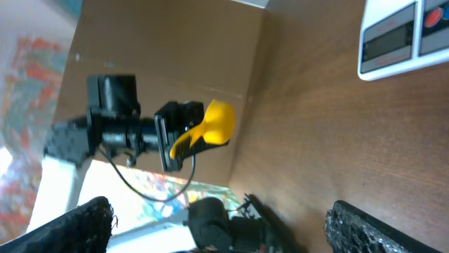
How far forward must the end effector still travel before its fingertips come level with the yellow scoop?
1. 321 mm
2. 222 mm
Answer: 2
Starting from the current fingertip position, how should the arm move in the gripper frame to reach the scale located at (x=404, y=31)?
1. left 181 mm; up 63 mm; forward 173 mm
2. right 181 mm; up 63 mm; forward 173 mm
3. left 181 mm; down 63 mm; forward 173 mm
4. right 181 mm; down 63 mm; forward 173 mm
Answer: 2
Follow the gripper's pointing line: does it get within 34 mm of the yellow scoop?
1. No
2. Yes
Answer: 1
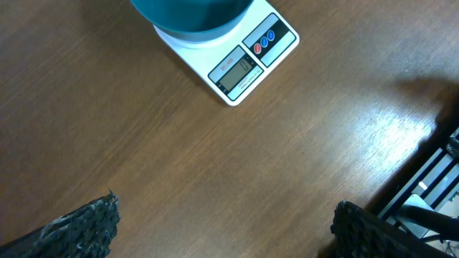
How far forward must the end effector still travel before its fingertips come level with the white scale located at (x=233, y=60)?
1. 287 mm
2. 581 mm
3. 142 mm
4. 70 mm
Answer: 1
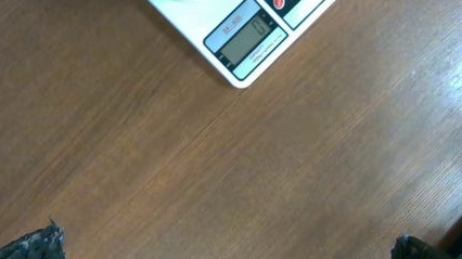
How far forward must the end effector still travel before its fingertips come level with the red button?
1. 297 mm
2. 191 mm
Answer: 1
